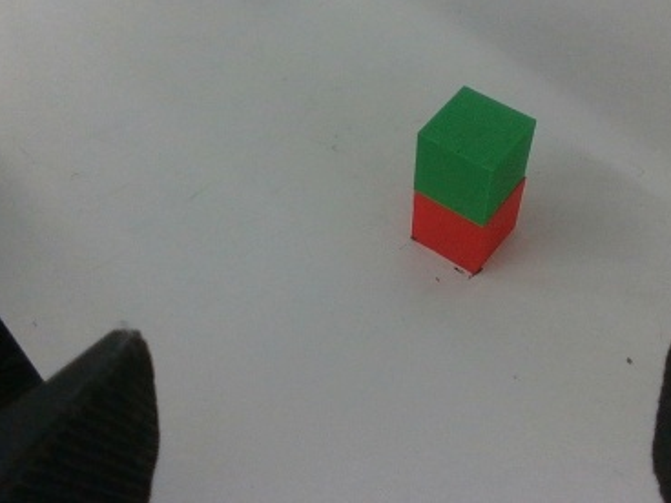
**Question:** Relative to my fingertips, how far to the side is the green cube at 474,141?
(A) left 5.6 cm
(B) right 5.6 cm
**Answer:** B

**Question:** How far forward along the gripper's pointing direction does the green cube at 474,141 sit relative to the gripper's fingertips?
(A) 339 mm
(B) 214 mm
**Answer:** A

